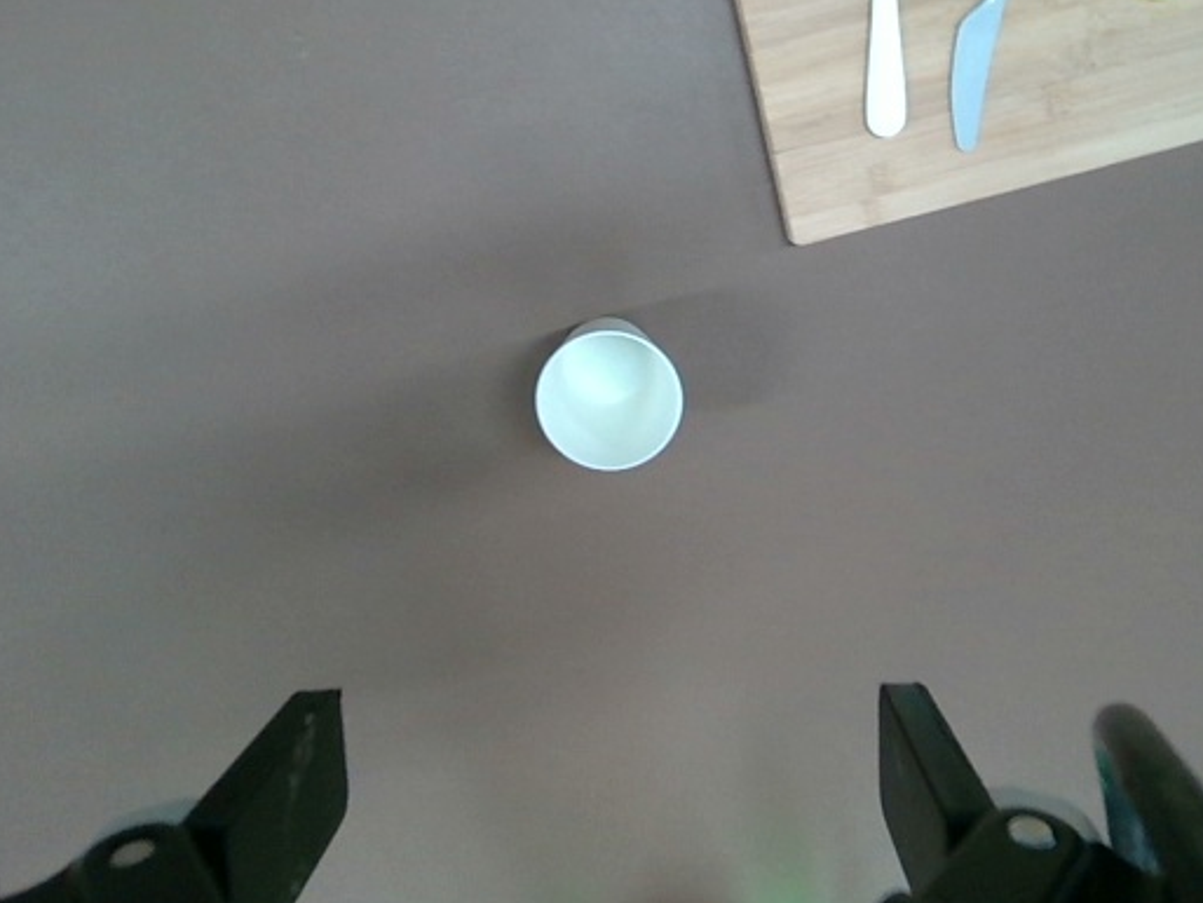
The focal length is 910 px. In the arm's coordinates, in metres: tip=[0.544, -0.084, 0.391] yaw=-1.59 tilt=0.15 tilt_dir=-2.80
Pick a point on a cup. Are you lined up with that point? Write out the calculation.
Cup: pixel (606, 390)
Going straight down, the gripper lands at: (609, 299)
Gap right in the picture ≈ -0.003 m
Gap up in the picture ≈ -0.052 m
Picture right, in the arm's axes = (cos(yaw), sin(yaw)) = (cos(-1.59), sin(-1.59)) = (-0.019, -1.000)
Picture up, in the arm's axes = (-sin(yaw), cos(yaw)) = (1.000, -0.019)
Move = gap right × picture right + gap up × picture up = -0.003 × (-0.019, -1.000) + (-0.052) × (1.000, -0.019) = (-0.052, 0.004) m
Target = tip + move = (0.544, -0.084) + (-0.052, 0.004) = (0.492, -0.080) m
Distance to move = √((-0.052)² + 0.004²) = 0.052 m
Lined up (within 0.02 m)? 0.052 ≥ 0.02, so no
